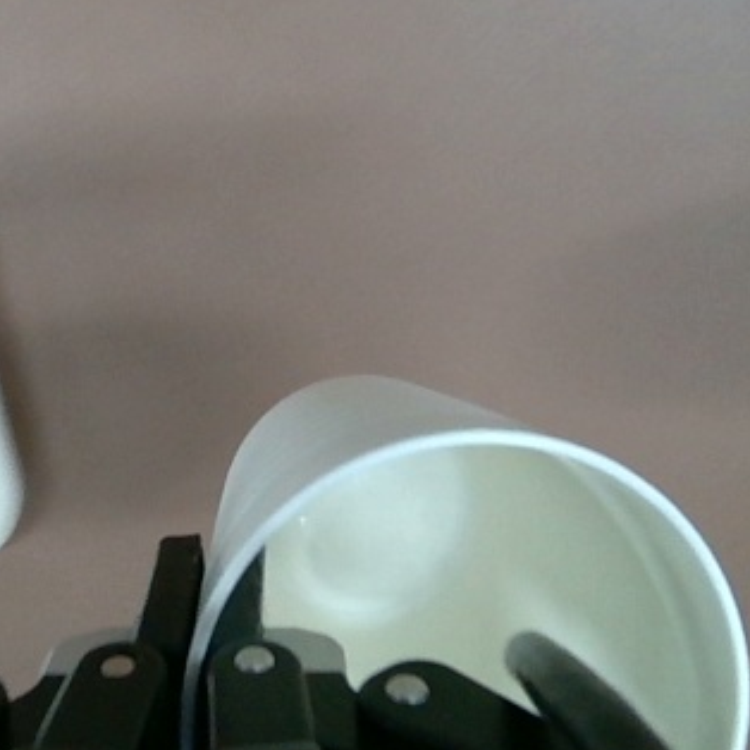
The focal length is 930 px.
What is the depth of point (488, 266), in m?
0.316
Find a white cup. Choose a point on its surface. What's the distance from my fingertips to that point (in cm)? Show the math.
Where the fingertips would meet: pixel (207, 586), depth ≈ 16.4 cm
White cup: pixel (431, 531), depth ≈ 19.5 cm
Ahead = object depth - fingertip depth = 19.5 - 16.4 = 3.1 cm
Right of the fingertips ≈ 4.5 cm
Down from the fingertips ≈ 0.0 cm
Total distance = √(ahead² + right² + down²) = √(3.1² + 4.5² + 0.0²) = 5.5 cm
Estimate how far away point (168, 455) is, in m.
0.342
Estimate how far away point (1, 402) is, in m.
0.345
